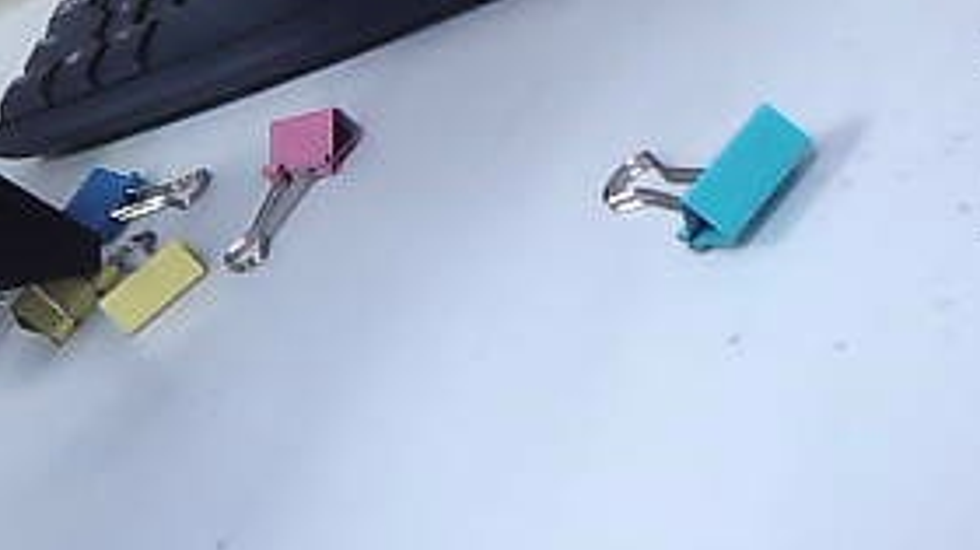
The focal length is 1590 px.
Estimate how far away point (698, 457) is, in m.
0.25
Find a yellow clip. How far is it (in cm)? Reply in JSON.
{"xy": [173, 271], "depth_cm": 40.5}
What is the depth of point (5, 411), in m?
0.41
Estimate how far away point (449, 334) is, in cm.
32.0
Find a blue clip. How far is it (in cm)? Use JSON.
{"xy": [726, 194], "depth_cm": 28.4}
